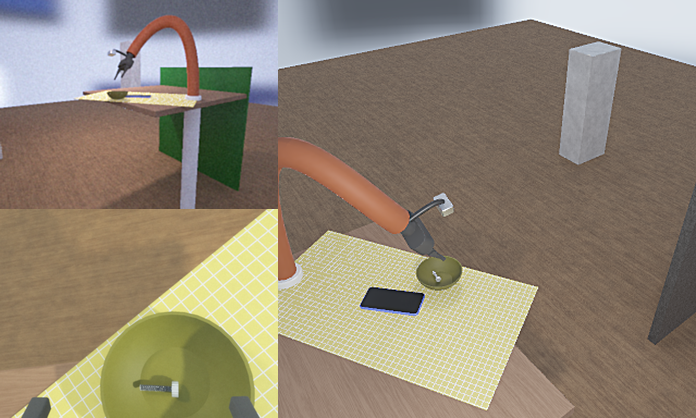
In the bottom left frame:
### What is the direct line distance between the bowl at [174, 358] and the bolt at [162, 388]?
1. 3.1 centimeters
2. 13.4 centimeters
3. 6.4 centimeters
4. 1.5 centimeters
1

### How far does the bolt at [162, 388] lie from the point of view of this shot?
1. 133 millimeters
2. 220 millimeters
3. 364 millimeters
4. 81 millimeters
2

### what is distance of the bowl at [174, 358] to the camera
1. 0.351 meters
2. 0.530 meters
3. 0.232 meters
3

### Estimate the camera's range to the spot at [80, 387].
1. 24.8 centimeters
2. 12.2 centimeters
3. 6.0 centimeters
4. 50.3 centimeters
1

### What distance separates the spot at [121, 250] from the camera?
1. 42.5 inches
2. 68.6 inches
1

